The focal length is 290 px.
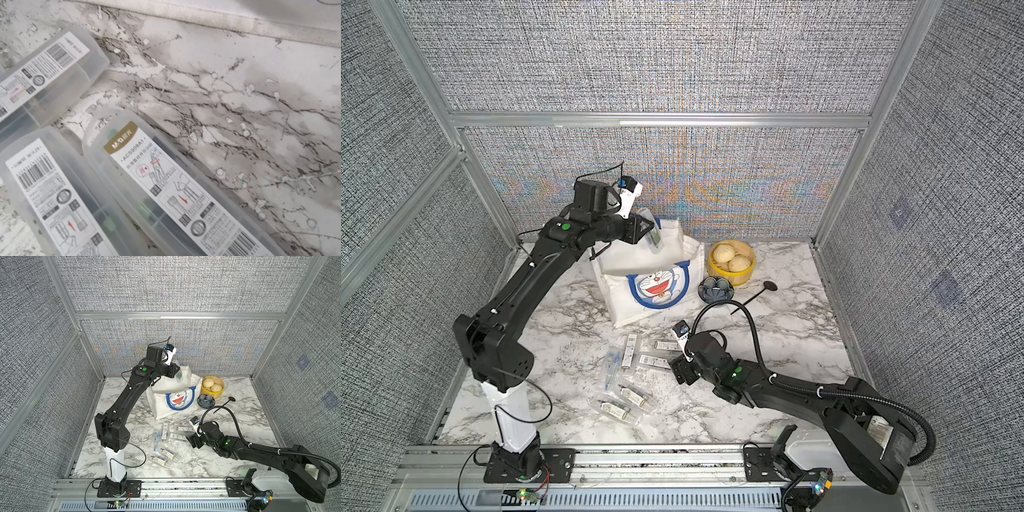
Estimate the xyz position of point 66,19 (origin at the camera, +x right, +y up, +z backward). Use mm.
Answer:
(-86, 82, -244)

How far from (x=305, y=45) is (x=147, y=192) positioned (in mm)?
161

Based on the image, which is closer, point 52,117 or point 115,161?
point 115,161

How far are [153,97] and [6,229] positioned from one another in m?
0.126

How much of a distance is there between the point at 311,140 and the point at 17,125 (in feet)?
0.632

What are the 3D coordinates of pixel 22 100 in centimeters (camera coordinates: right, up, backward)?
(-9.8, 1.6, -18.9)

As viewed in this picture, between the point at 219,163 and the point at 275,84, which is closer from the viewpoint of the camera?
the point at 219,163

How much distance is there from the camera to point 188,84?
0.713 ft

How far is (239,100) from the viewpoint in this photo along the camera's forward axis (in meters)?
0.212

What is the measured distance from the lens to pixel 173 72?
22.2 cm

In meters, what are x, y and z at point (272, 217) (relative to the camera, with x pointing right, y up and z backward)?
(0.061, -0.051, -0.177)

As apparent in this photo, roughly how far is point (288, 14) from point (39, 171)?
20.3 centimetres

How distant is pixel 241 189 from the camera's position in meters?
0.184

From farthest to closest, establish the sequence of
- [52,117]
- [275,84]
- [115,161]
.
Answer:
[275,84] → [52,117] → [115,161]

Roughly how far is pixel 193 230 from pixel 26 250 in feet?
0.330

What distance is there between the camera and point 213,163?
191mm

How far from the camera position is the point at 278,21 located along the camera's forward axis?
0.768 ft

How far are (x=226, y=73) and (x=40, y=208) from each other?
0.153 meters

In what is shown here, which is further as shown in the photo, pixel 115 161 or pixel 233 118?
pixel 233 118

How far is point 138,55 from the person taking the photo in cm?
22.9

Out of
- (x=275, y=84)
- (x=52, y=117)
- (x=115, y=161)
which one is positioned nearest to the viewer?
(x=115, y=161)

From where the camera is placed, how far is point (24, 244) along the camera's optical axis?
0.167 m

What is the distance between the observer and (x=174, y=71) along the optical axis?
222mm
